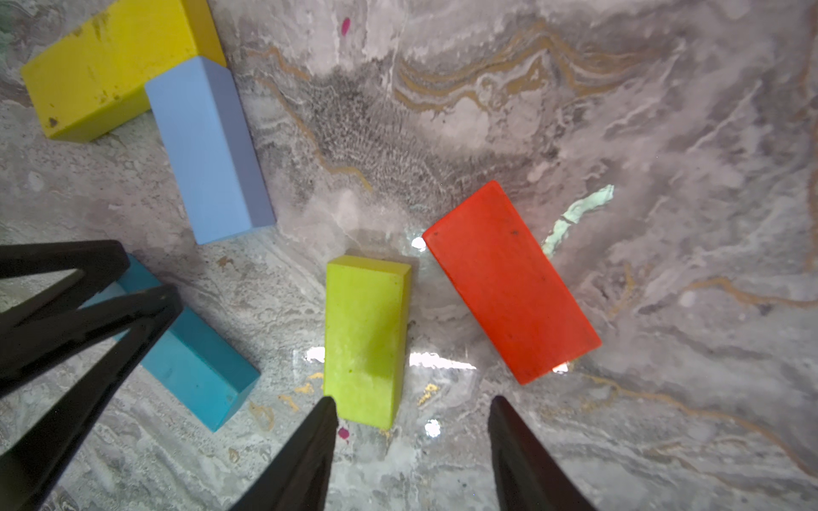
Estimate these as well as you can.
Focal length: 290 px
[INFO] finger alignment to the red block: right 0.032 m and up 0.037 m
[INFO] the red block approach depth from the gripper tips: 0.017 m
